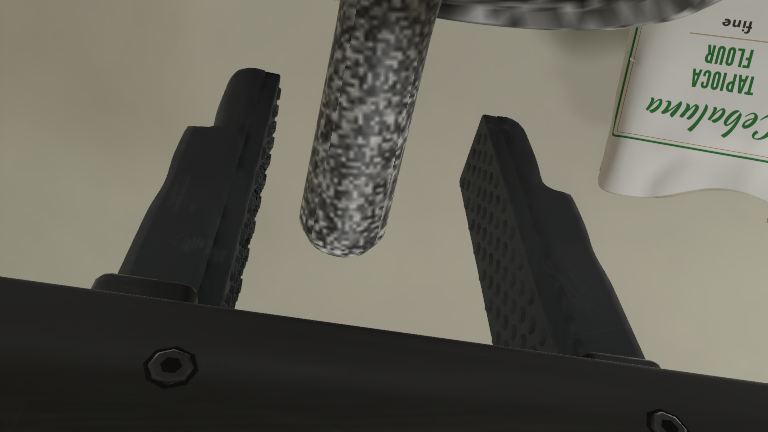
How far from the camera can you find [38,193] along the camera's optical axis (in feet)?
1.91

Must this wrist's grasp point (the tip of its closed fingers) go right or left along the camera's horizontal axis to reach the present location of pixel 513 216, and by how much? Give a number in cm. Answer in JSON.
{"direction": "right", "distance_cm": 2.6}

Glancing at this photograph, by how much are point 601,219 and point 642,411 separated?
382mm

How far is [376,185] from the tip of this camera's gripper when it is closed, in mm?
34

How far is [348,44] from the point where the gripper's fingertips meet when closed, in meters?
0.03

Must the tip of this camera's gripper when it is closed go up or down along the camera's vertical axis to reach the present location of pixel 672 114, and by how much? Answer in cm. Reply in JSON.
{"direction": "up", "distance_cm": 2.6}

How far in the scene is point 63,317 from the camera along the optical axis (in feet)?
0.20

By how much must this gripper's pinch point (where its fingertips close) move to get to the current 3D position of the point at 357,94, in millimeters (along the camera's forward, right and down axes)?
(18, -5, -12)

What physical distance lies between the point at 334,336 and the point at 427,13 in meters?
0.12

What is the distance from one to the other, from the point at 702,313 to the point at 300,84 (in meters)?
0.33

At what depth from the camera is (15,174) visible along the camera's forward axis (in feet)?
1.93

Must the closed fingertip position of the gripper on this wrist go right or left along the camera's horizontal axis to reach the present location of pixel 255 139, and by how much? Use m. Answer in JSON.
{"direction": "left", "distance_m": 0.022}

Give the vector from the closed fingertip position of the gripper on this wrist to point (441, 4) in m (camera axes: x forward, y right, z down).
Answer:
(0.033, 0.019, -0.041)

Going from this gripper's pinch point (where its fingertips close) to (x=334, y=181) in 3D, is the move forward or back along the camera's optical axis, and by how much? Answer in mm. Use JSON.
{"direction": "forward", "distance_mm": 31}

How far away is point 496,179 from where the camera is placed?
0.13m

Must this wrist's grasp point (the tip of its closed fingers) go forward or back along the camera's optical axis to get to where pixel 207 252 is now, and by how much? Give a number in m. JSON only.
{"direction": "back", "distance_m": 0.062}

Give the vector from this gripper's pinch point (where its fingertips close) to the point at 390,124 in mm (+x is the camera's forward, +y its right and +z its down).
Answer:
(24, 4, -5)

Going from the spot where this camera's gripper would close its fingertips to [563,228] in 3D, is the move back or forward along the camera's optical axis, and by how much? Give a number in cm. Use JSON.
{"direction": "back", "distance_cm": 3.6}

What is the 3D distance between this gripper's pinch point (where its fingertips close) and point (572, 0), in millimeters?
62

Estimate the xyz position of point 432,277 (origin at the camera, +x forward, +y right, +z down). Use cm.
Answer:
(47.0, 3.6, 4.6)
